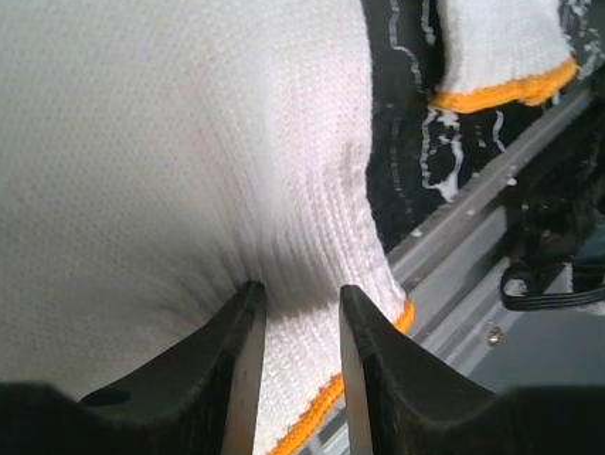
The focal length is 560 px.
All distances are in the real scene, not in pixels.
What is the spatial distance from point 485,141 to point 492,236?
0.05 metres

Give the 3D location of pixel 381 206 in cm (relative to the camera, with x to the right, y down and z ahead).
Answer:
(2.7, -0.7, 19.2)

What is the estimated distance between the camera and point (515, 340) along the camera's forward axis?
0.958 feet

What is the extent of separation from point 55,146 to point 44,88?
0.036 feet

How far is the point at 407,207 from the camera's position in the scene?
20.2cm

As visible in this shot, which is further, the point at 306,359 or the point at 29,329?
the point at 306,359

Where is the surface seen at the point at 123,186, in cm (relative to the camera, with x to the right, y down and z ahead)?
(-3.8, -0.9, 11.7)

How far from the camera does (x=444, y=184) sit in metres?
0.21

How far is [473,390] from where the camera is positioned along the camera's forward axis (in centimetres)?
7.8

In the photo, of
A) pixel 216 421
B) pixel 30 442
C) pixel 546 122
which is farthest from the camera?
pixel 546 122

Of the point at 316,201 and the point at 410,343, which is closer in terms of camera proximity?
the point at 410,343

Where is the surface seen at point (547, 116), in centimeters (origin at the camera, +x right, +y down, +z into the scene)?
(11.4, -5.1, 25.7)

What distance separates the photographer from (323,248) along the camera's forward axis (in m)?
0.16

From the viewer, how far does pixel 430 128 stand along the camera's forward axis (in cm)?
19.8

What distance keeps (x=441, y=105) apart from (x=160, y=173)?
107mm

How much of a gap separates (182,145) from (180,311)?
1.71 inches

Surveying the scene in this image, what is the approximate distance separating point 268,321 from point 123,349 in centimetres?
4.5

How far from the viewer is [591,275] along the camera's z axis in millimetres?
348

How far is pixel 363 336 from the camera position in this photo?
0.342 feet

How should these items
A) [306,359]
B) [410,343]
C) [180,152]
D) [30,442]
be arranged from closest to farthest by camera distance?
[30,442] → [410,343] → [180,152] → [306,359]

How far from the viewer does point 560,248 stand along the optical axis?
0.27 m

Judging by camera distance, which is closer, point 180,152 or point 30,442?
point 30,442

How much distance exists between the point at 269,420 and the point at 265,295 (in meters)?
0.05
